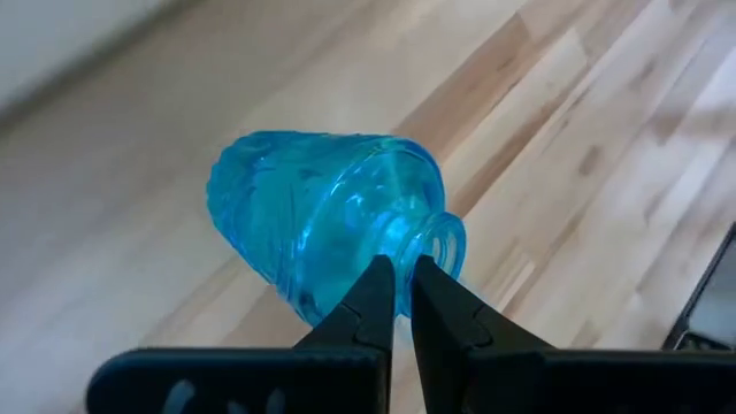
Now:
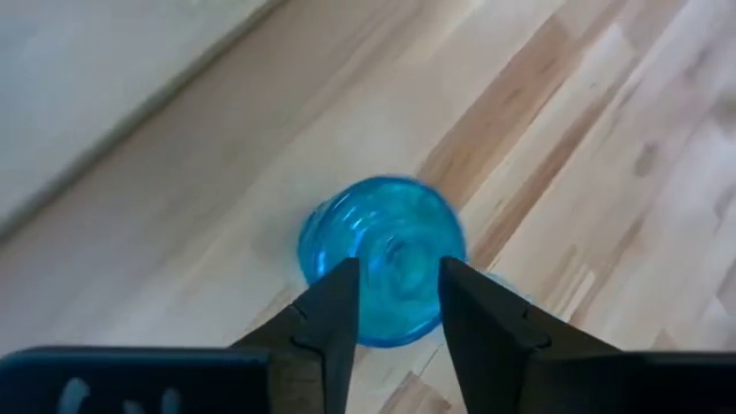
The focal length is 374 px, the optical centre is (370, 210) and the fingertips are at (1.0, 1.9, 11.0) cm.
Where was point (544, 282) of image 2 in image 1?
[487, 269]
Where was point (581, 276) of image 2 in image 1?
[521, 266]
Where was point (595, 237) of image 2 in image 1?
[537, 230]
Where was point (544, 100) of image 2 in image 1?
[501, 95]
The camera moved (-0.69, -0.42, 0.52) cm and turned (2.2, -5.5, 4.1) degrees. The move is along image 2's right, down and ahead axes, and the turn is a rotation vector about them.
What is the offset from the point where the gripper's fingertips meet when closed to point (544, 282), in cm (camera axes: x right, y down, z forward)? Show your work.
Match in image 1: (487, 269)
Lens distortion: small, but the parallax is too slight for a reliable depth
Depth by eye ~ 28.2 cm
Right of the camera = (x - centre x) * depth / focal length = (544 - 370) * 28.2 / 374 = 13.1 cm
Down from the camera = (y - centre y) * depth / focal length = (282 - 210) * 28.2 / 374 = 5.4 cm
From the fingertips = (right, down, depth) - fingertips = (13.1, 5.4, 28.2) - (1.0, 1.9, 11.0) = (12.1, 3.5, 17.2) cm
Would closing now pinch that exact spot? no
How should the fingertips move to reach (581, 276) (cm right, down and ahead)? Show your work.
Match in image 1: (521, 266)
Lens distortion: small, but the parallax is too slight for a reliable depth
Depth by eye ~ 29.5 cm
Right of the camera ~ 16.8 cm
Down from the camera ~ 5.3 cm
From the fingertips = (right, down, depth) - fingertips = (16.8, 5.3, 29.5) - (1.0, 1.9, 11.0) = (15.8, 3.4, 18.5) cm
Would closing now pinch that exact spot? no
